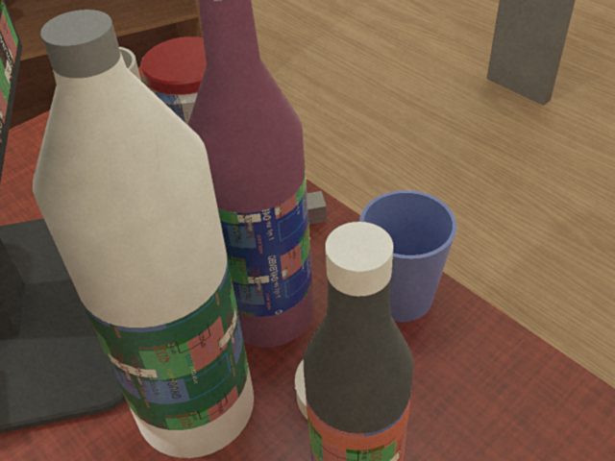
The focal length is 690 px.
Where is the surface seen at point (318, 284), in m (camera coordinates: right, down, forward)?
(0.010, 0.047, 0.591)

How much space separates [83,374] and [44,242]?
6.19 inches

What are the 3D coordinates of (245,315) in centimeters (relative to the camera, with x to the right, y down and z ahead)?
(-4.7, 6.5, 52.3)

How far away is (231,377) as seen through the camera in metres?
0.450

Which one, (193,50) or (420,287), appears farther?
(193,50)

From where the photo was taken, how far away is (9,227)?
64.5cm

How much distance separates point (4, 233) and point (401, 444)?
0.428 m

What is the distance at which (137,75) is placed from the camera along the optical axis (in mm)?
693

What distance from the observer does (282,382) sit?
0.525m

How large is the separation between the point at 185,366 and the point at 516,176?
1.373 metres

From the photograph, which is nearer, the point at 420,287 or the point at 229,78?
the point at 229,78

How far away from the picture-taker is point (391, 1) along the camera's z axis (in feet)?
7.421

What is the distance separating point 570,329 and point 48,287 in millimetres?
1046

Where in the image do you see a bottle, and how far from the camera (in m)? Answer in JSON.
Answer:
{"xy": [142, 242], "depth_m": 0.331}

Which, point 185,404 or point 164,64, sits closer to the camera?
point 185,404

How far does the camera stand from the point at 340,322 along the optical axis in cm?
32.7

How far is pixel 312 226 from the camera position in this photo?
64.1 cm

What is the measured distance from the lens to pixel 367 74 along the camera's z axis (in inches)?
77.58

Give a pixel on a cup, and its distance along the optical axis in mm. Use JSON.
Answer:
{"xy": [413, 235], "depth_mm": 561}
